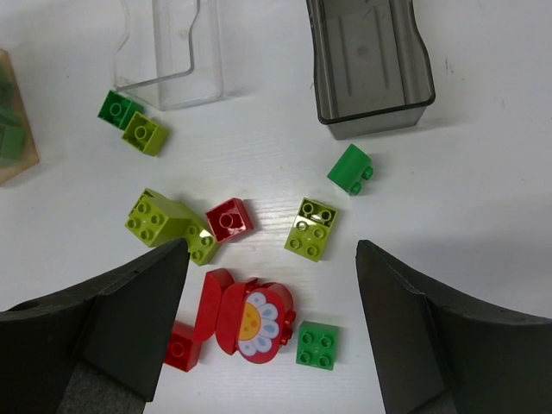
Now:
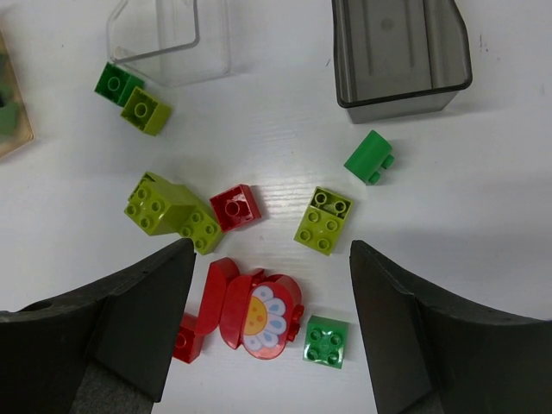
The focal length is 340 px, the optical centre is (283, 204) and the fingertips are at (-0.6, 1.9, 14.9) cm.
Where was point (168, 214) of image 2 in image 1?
[166, 227]
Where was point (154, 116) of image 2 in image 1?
[153, 137]
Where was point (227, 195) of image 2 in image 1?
[221, 208]
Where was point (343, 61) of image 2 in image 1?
[325, 83]
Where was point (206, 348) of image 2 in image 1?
[203, 358]
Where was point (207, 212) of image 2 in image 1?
[203, 225]
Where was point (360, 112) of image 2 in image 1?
[341, 128]
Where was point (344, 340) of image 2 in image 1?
[335, 343]
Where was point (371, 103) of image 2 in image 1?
[349, 119]
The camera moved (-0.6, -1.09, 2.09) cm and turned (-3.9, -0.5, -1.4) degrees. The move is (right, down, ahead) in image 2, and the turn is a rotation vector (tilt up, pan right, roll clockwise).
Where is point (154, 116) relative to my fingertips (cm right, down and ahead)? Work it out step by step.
Same point in image 1: (153, 137)
Lens distortion: small
Without the rotation = (153, 137) rotated by (3.9, 0.5, 1.4) degrees = (156, 110)
Parallax in y = 110 - 116 = -6 px, too small to triangulate
Depth ~ 30.5 cm
Right of the camera ~ -11.7 cm
Down from the camera ~ -8.0 cm
Offset = (right, down, depth) - fingertips = (-11.7, -8.0, 30.5) - (-0.6, 1.9, 14.9) = (-11.1, -9.9, 15.6) cm
Between the fingers? no
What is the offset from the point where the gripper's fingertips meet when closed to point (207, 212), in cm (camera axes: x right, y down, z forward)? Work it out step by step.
Same point in image 1: (203, 225)
Lens distortion: small
Without the rotation = (203, 225) rotated by (3.9, 0.5, 1.4) degrees = (206, 200)
Parallax in y = 200 - 212 = -12 px
Pixels from centre = 200 - 204 = -4 px
Depth = (focal length * move down - pixels from centre * move ahead) / parallax = (340 * (-1.09) - (-4) * 2.09) / (-12) = (-370.6 - (-8.36)) / (-12) = -362.24 / (-12) = 30.2 cm
Right of the camera = (x - centre x) * depth / focal length = (207 - 283) * 30.2 / 340 = -6.8 cm
Down from the camera = (y - centre y) * depth / focal length = (212 - 204) * 30.2 / 340 = 0.7 cm
Offset = (right, down, depth) - fingertips = (-6.8, 0.7, 30.2) - (-0.6, 1.9, 14.9) = (-6.2, -1.2, 15.3) cm
Between the fingers? no
